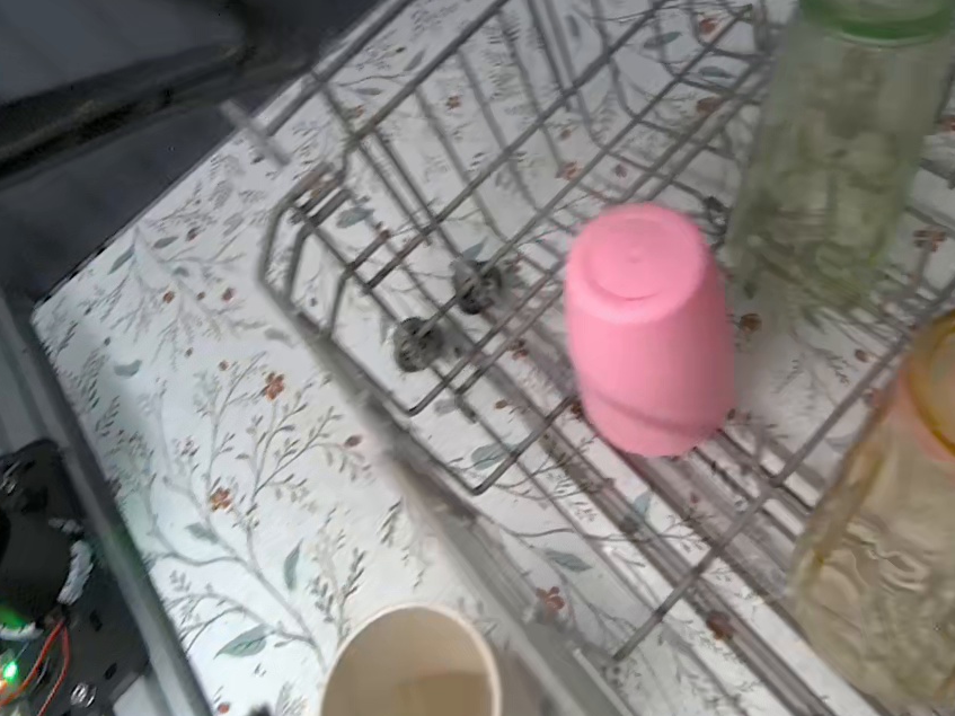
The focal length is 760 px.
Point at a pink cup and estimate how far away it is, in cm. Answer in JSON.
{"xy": [643, 279], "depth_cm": 30.6}
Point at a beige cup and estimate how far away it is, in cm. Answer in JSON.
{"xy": [432, 706], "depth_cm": 36.8}
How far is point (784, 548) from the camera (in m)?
0.38
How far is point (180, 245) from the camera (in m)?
0.63
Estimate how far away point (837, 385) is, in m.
0.41
